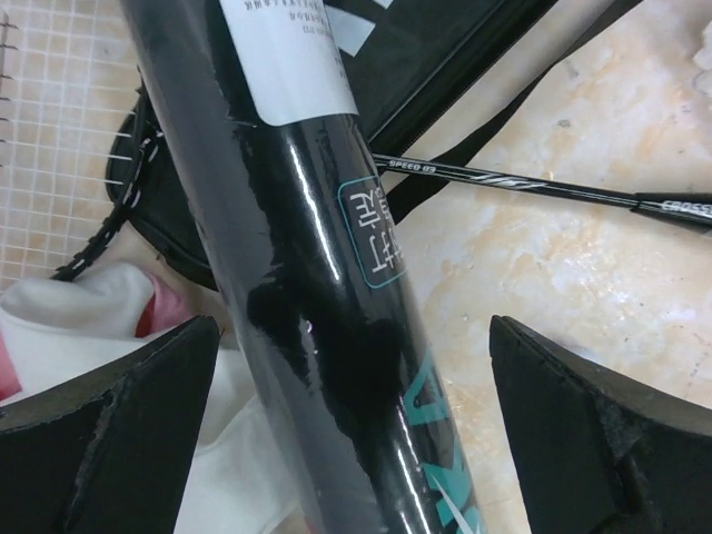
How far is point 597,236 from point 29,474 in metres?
0.233

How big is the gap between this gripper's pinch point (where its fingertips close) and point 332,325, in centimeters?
0.6

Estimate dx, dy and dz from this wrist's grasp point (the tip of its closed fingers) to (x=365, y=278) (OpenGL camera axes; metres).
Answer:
(0.004, 0.016, 0.000)

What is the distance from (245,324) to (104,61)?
0.143 meters

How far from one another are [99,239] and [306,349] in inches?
4.72

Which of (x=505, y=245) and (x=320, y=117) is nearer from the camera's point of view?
(x=320, y=117)

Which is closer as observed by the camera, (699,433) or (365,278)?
(699,433)

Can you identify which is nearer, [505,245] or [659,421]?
[659,421]

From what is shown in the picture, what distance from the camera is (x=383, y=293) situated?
6.01 inches

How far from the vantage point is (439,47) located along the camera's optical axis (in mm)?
211

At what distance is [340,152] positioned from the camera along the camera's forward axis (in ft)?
0.486

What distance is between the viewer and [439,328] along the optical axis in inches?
9.02

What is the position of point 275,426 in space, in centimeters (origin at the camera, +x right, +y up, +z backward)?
(-2.8, -5.5, -16.5)

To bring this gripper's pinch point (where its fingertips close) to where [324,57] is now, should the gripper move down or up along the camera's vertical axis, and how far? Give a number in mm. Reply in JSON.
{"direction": "up", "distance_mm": 85}

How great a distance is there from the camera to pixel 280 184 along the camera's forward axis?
143mm

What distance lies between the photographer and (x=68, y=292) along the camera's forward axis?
0.194m

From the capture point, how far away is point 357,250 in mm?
149

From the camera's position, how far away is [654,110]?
227mm

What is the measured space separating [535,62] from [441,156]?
0.204 feet

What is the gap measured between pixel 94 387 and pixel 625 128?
24.1cm

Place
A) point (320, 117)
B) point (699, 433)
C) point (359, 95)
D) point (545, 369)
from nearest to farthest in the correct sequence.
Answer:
point (699, 433)
point (545, 369)
point (320, 117)
point (359, 95)

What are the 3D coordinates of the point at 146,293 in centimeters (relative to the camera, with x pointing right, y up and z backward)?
(-8.9, -1.1, -20.4)

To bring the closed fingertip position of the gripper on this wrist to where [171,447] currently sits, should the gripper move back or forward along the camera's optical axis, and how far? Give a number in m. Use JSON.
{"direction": "back", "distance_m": 0.037}

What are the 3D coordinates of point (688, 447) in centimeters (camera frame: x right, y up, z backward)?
(4.3, -2.3, -6.2)

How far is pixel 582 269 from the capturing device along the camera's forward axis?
0.751 ft

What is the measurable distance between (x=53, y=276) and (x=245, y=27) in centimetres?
14.0

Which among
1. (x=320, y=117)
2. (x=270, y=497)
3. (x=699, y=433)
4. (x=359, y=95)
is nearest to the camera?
(x=699, y=433)
